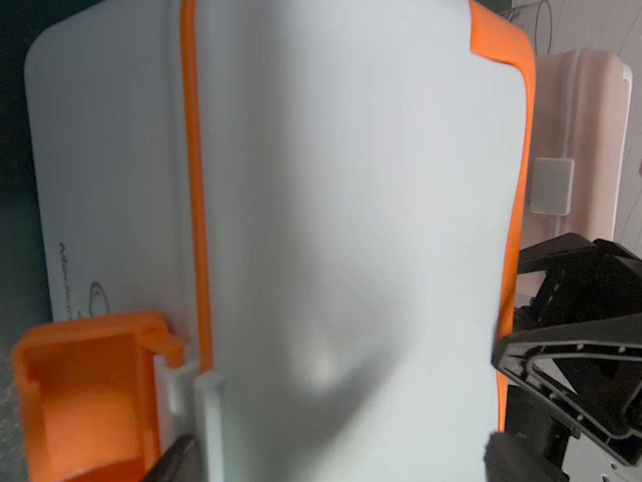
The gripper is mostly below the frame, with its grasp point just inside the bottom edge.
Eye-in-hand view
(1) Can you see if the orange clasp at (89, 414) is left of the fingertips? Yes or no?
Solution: yes
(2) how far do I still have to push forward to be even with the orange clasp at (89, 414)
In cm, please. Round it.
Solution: 1cm
